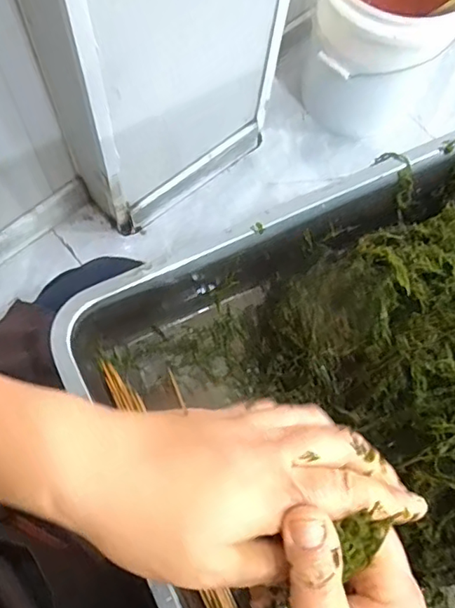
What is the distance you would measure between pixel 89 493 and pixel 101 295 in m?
0.187

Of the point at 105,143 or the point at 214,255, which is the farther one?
the point at 105,143

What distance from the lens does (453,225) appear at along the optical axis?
17.27 inches

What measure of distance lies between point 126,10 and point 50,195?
464 mm

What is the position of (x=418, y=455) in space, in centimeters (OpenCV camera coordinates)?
(12.6, 10.2, 37.7)

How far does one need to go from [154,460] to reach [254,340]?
22.7cm

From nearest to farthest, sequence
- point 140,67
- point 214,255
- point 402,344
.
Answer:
point 402,344 → point 214,255 → point 140,67

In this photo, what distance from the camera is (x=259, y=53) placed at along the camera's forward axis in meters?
1.020

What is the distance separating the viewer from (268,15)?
96.1 cm

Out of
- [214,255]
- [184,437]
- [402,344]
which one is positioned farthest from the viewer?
[214,255]

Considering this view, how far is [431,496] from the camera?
378 mm

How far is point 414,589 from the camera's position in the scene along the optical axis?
25.3cm

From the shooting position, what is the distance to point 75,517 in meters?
0.231

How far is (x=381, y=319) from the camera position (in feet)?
1.315

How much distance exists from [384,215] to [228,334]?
0.547 feet

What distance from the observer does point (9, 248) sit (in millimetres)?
1121

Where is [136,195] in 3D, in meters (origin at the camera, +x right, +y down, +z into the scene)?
(-0.181, -0.211, 1.102)

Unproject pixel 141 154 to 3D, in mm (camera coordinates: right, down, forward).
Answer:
(-156, -266, 1008)

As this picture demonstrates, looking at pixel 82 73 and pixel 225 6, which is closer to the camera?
pixel 82 73

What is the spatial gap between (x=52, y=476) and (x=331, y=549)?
12.6cm

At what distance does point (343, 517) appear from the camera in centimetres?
25.3

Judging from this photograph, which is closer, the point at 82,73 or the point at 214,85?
the point at 82,73

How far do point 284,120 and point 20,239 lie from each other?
0.671m
